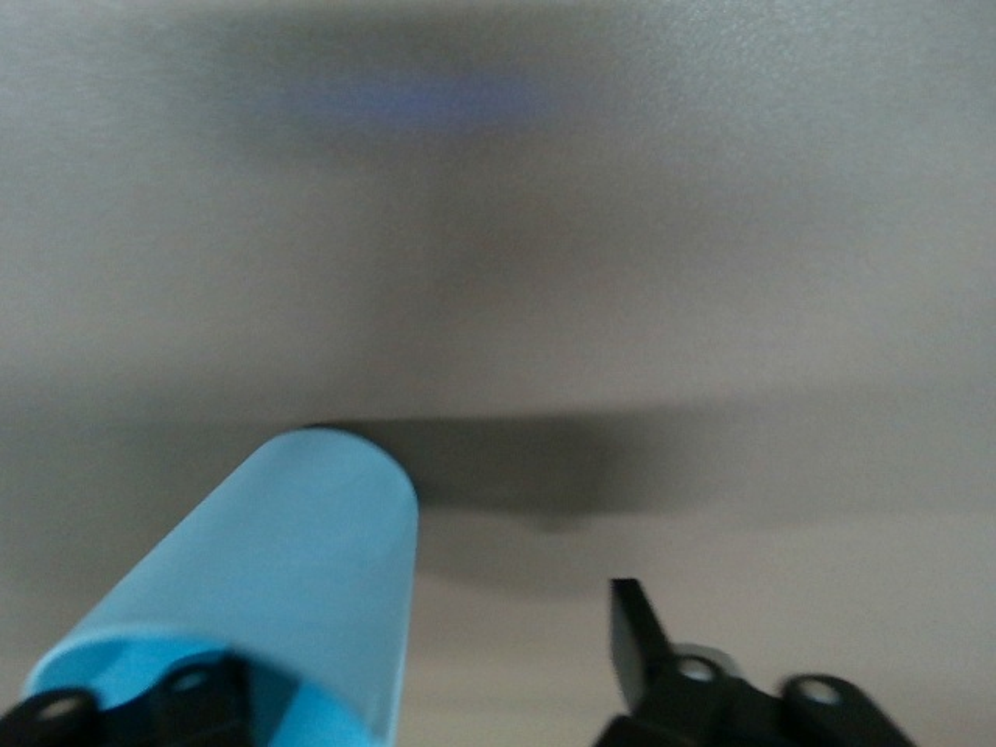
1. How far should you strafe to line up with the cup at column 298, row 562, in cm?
Left by 4 cm.
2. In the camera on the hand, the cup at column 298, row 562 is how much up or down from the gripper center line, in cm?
Up by 2 cm.
